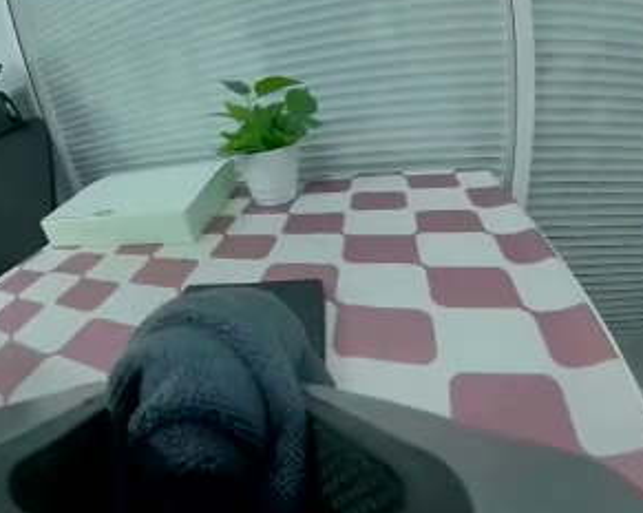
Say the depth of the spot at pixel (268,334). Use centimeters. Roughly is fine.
about 10 cm
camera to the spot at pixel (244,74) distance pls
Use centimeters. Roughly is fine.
about 58 cm
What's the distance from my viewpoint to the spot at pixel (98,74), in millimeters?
about 589 mm
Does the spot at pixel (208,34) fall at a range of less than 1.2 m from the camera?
yes
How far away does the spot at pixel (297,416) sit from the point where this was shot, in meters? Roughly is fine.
about 0.09 m
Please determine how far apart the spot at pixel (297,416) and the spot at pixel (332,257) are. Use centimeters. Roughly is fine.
about 32 cm
